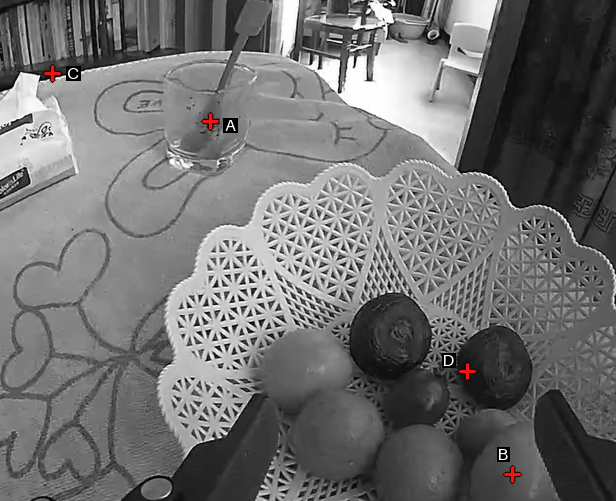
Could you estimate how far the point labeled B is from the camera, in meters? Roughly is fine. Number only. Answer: 0.13
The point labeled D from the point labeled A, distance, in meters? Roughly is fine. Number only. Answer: 0.25
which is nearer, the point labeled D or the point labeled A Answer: point labeled D
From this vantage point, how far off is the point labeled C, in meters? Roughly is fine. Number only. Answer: 1.14
